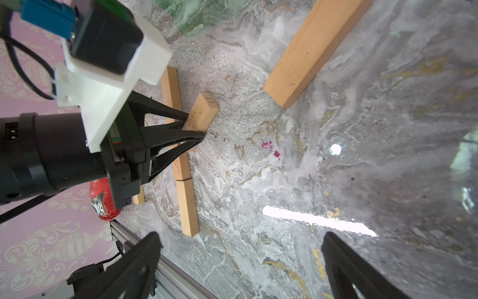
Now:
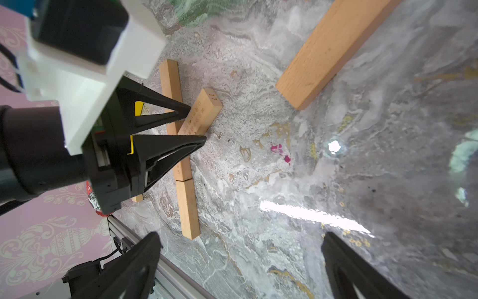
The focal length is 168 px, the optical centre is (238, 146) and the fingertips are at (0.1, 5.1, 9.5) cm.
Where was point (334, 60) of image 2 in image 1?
[312, 63]
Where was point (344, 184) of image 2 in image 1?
[327, 174]
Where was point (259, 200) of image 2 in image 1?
[252, 194]
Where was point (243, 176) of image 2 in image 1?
[238, 173]
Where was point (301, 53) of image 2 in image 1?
[284, 57]
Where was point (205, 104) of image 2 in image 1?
[203, 107]
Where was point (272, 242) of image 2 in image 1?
[266, 234]
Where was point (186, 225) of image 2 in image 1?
[185, 222]
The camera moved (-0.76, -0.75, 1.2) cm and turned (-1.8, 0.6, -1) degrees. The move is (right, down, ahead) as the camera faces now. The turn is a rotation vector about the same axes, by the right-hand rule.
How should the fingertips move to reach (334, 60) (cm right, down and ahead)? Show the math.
Same point in image 1: (312, 63)
Lens distortion: small
With the camera's turn undone = (312, 63) rotated by (1.8, -0.6, 1) degrees = (313, 58)
Parallax in x = 313 - 334 = -21 px
Pixels from centre = 313 - 238 = 75 px
Depth = (focal length * move right - pixels from centre * move ahead) / parallax = (168 * (-0.76) - 75 * 1.2) / (-21) = (-127.68 - 90) / (-21) = -217.68 / (-21) = 10.4 cm
Right of the camera: about 6.0 cm
Down from the camera: about -5.0 cm
Offset = (right, down, depth) - fingertips = (6.0, -5.0, 10.4) - (0.1, 5.1, 9.5) = (5.9, -10.1, 0.9) cm
Between the fingers? no
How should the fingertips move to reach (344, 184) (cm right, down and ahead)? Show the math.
Same point in image 1: (327, 174)
Lens distortion: small
With the camera's turn undone = (327, 174) rotated by (1.8, -0.6, 1) degrees = (324, 170)
Parallax in x = 324 - 344 = -20 px
Pixels from centre = 324 - 238 = 86 px
Depth = (focal length * move right - pixels from centre * move ahead) / parallax = (168 * (-0.76) - 86 * 1.2) / (-20) = (-127.68 - 103.2) / (-20) = -230.88 / (-20) = 11.5 cm
Right of the camera: about 7.2 cm
Down from the camera: about 2.4 cm
Offset = (right, down, depth) - fingertips = (7.2, 2.4, 11.5) - (0.1, 5.1, 9.5) = (7.1, -2.7, 2.0) cm
Between the fingers? no
